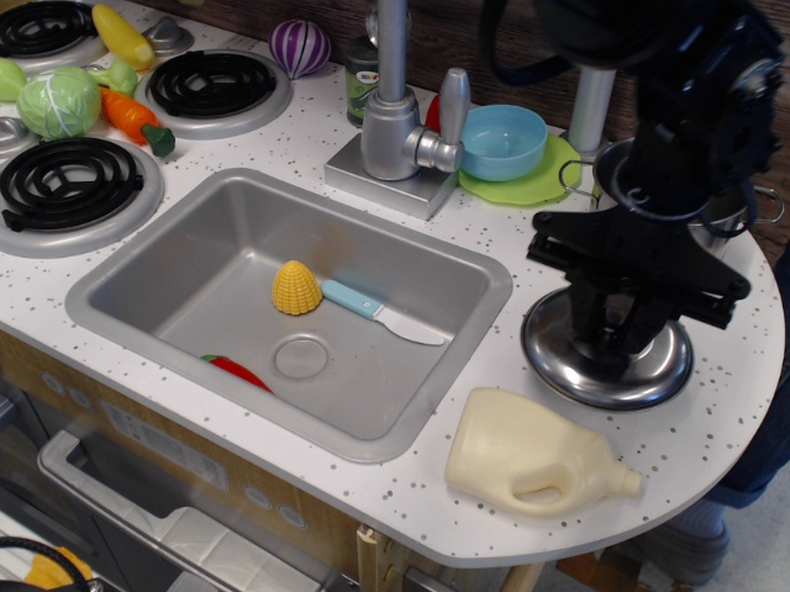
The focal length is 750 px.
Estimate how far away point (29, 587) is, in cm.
26.5
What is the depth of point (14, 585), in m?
0.266
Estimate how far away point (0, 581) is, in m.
0.267
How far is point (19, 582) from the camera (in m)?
0.266
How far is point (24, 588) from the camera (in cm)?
26.5
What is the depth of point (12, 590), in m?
0.265
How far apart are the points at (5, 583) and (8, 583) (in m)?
0.001
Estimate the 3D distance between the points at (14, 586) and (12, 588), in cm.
0.1
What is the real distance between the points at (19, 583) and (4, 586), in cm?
0.5
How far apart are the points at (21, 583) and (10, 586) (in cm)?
0.4
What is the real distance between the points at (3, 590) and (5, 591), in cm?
0.1
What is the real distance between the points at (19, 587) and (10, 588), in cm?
0.3
